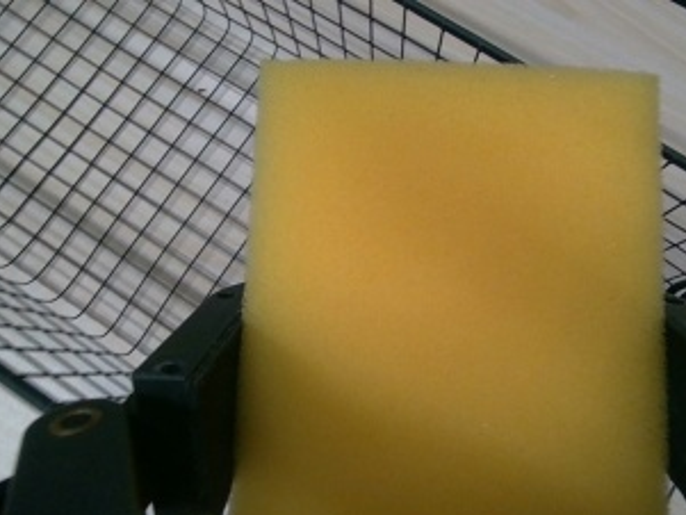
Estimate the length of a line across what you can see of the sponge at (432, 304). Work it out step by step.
True size ≈ 6.4 cm
Opposite edges: (245, 304), (662, 304)
Size in pixels = 662 − 245 = 417 px
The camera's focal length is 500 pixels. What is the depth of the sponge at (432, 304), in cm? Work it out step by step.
Distance from the camera = focal length × true size / size in pixels = 500 × 6.4 / 417 = 7.7 cm
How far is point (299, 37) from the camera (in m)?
0.226
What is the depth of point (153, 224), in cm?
21.3
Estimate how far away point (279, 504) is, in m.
0.073
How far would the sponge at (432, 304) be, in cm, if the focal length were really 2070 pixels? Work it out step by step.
Distance from the camera = focal length × true size / size in pixels = 2070 × 6.4 / 417 = 31.8 cm
